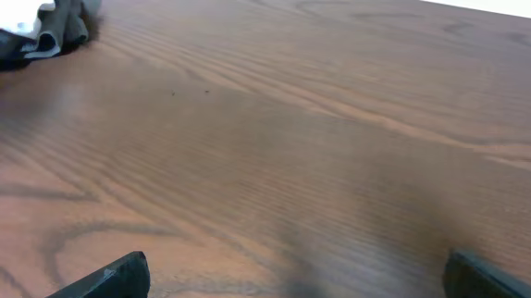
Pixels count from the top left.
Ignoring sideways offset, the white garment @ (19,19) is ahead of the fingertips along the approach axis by 308 millimetres.
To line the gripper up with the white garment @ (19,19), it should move 317 millimetres to the left and 81 millimetres up.
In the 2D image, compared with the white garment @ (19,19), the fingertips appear lower.
